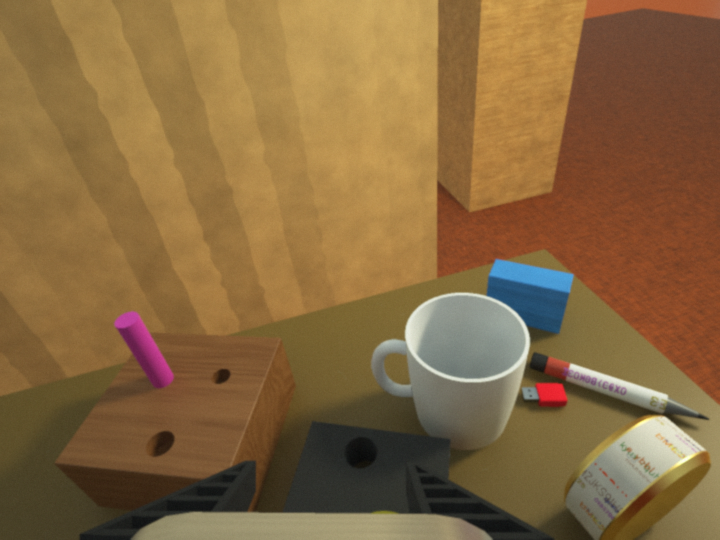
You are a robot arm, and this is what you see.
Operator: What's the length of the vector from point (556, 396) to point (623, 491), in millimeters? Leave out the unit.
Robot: 125
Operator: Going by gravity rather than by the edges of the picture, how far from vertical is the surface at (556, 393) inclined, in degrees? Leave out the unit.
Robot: 89
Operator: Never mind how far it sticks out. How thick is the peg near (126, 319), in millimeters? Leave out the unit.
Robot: 16
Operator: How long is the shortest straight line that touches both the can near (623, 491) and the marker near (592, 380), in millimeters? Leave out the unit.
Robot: 54
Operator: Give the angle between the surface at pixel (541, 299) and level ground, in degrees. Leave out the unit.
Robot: 90
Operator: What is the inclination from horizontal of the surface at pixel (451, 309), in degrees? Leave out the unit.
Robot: 89
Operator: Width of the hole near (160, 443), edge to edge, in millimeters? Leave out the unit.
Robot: 19
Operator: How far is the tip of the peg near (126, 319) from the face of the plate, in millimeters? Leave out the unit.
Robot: 67
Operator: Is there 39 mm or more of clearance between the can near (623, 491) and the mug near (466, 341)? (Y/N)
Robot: Y.
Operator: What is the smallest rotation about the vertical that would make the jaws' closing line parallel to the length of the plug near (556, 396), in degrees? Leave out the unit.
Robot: 4
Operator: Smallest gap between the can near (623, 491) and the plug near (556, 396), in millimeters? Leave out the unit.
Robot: 60
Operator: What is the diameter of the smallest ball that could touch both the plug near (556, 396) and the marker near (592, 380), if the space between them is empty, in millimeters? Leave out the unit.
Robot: 8
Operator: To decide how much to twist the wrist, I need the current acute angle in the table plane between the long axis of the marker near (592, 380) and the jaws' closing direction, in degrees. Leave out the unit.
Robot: 31
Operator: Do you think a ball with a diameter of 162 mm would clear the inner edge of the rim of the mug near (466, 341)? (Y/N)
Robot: N.
